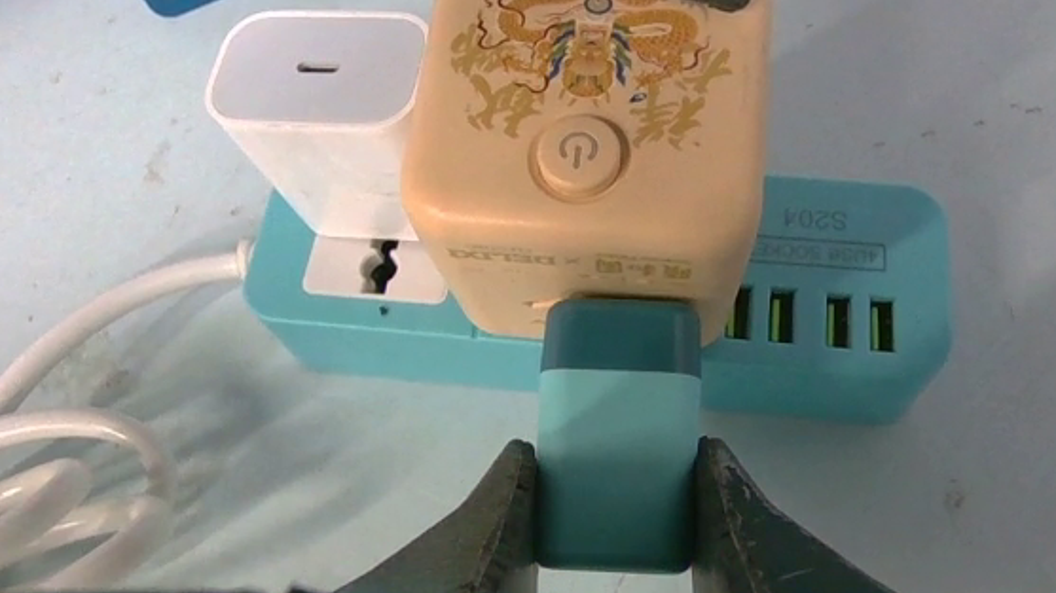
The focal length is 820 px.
The white charger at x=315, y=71 stays where it is. Does the teal power strip need to move up or down in the image to get there? -> up
Is the teal plug block at x=622, y=389 under 5 cm across? Write 1 for yes and 0 for no. -> 1
If the robot picked up the teal power strip, which horizontal direction would it need to carry it to reach the white charger? -> left
quick one: does the teal plug block at x=622, y=389 move right or left to get to the white charger? -> left
To put the white charger at the teal plug block at x=622, y=389, which way in the frame must it move? Answer with up or down. -> down
